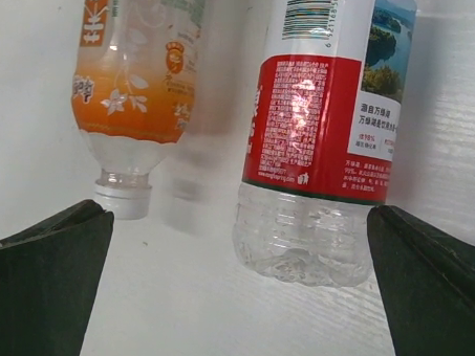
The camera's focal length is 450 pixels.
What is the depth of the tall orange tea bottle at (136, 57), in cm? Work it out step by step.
Actual size ~ 5.8 cm
Edges: (79, 51), (196, 65)
Size in pixels = sqrt((196 - 79)**2 + (65 - 51)**2) = 118 px
Distance from the camera = focal length * actual size / size in pixels = 450 * 5.8 / 118 = 22.1 cm
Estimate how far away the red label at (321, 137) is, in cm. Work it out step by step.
Actual size ~ 5.3 cm
Edges: (313, 197), (333, 57)
Size in pixels = sqrt((333 - 313)**2 + (197 - 57)**2) = 141 px
Distance from the camera = focal length * actual size / size in pixels = 450 * 5.3 / 141 = 16.9 cm
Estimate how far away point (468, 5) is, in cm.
20.1
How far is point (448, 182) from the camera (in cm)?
19.9
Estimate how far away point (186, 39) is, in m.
0.228
